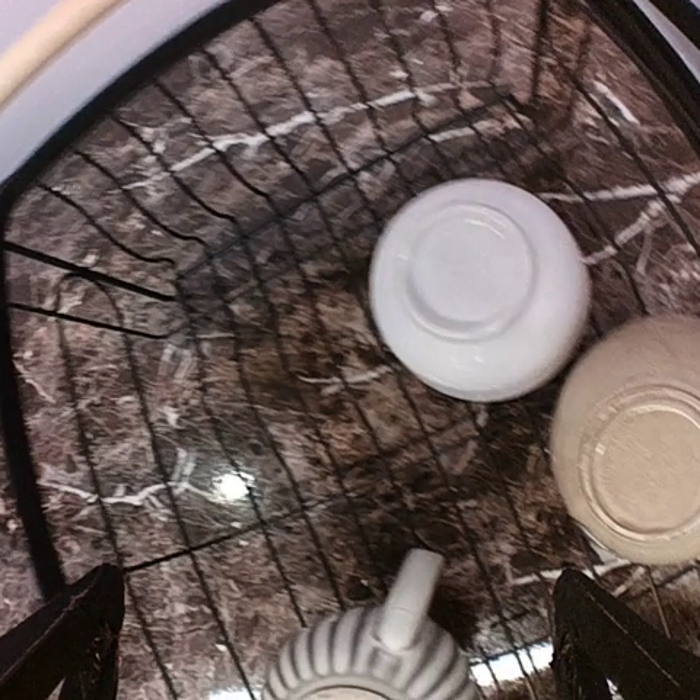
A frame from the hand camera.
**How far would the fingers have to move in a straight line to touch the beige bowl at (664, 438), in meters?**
About 0.131 meters

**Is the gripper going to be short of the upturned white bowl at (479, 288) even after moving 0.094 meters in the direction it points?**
Yes

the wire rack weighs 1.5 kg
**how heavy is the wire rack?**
1.5 kg

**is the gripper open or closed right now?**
it's open

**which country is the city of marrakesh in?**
marrakesh is in morocco.

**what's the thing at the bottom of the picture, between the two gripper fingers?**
it's a ridged grey and white piece of crockery with a handle sticking up, maybe a cup.

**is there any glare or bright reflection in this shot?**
yes, there's a bright spot of light reflecting off the dark marbled surface on the lower left, plus some glare along the bottom edge.

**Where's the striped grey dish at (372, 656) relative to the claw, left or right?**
Right

